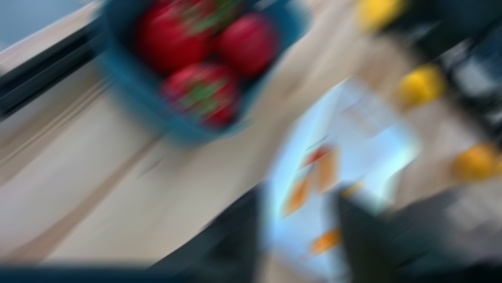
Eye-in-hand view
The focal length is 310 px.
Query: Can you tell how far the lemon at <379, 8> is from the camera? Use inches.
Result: 14.5 in
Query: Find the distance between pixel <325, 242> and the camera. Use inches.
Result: 13.7 in
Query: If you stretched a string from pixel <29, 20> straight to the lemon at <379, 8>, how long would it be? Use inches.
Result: 51.6 in
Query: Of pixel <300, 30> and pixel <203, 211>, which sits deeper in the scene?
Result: pixel <300, 30>
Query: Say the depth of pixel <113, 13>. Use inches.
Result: 10.2 in
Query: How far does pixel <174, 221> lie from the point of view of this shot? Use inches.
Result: 11.5 in
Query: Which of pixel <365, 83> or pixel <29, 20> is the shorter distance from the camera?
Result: pixel <365, 83>
